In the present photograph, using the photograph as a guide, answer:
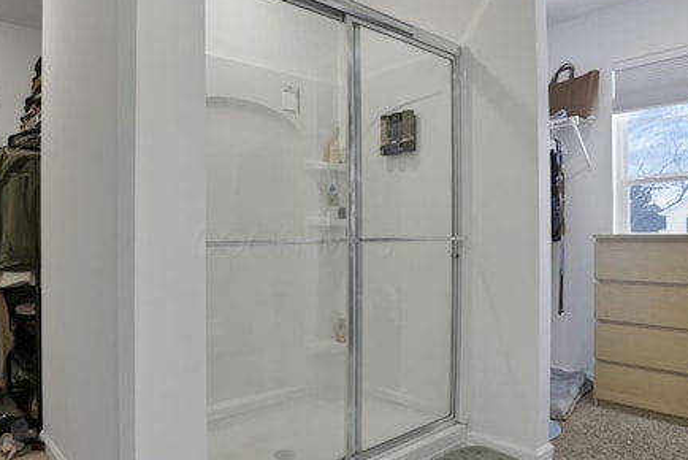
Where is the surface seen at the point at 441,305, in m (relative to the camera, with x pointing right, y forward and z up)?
(0.48, 2.50, -0.38)

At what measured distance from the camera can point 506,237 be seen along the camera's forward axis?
2335mm

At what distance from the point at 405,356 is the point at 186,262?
1526 millimetres

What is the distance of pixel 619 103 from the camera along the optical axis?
347 centimetres

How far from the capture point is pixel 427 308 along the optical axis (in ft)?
8.19

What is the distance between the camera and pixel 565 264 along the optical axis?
3628 millimetres

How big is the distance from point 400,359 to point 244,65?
1567 mm

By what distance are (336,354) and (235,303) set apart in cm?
54

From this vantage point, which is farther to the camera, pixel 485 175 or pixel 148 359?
pixel 485 175

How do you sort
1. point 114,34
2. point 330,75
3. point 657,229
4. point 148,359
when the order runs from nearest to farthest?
point 148,359 → point 114,34 → point 330,75 → point 657,229

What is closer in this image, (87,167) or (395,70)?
(87,167)

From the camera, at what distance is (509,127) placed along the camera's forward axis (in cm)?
232

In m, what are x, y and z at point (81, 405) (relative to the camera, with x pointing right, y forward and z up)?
(-0.99, 1.69, -0.66)

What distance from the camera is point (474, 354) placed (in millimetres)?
2444

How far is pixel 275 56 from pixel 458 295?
1443 millimetres

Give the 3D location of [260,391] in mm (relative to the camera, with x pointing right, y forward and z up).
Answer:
(-363, 2022, -692)

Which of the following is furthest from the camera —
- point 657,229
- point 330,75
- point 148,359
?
point 657,229

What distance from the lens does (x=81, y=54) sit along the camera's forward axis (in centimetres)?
170

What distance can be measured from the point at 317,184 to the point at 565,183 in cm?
227

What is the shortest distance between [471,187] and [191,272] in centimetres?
164

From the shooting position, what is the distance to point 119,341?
3.89ft

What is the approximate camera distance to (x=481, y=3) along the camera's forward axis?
8.00 feet

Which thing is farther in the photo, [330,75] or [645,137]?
[645,137]
